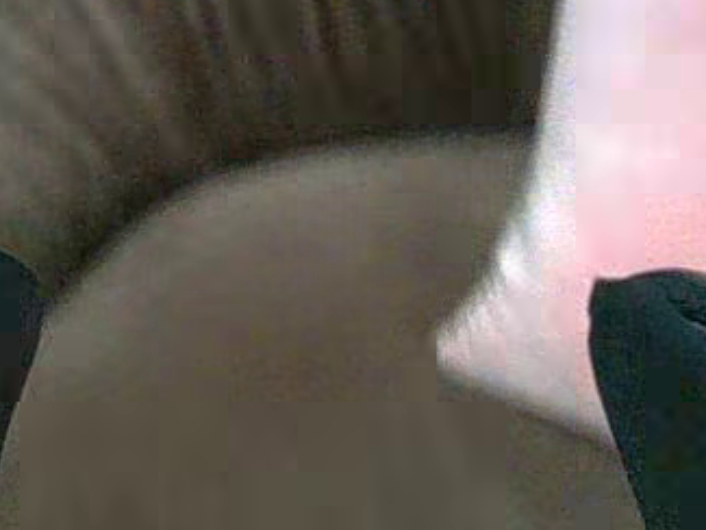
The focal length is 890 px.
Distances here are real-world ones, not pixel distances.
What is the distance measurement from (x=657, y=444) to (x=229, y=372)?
1.699 feet

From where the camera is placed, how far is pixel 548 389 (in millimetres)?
513

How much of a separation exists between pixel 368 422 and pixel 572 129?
210 millimetres

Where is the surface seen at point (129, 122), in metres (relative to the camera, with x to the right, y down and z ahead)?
(-0.186, -0.118, 0.713)

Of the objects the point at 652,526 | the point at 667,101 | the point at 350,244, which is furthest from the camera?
the point at 350,244

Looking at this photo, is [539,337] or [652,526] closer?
[652,526]

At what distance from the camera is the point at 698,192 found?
436mm

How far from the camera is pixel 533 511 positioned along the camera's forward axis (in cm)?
49.8

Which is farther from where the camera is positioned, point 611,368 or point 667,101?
point 667,101

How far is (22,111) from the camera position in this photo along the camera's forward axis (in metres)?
0.65

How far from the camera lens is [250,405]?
1.876 ft

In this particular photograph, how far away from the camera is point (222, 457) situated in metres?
0.55

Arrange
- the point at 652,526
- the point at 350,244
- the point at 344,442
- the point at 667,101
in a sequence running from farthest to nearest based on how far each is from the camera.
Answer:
the point at 350,244 > the point at 344,442 > the point at 667,101 > the point at 652,526

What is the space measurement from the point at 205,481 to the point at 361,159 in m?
0.32

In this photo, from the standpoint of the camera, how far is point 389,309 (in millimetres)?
609

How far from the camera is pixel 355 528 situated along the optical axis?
50.5cm

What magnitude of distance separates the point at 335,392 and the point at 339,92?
27.5cm

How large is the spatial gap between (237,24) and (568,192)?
330 millimetres

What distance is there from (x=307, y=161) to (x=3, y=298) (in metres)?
0.69

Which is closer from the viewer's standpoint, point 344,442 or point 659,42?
point 659,42

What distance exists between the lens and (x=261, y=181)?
76.5cm

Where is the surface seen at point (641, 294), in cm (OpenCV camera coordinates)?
(3.0, 0.3, 9.8)

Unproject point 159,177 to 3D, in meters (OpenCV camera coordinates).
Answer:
(-0.169, -0.077, 0.754)
